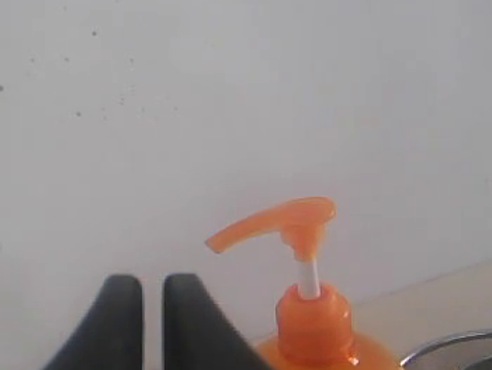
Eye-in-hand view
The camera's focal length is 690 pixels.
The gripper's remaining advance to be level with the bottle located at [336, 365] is 19 cm.
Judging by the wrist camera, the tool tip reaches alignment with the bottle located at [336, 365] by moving down.
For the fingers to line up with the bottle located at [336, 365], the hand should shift 9 cm right.
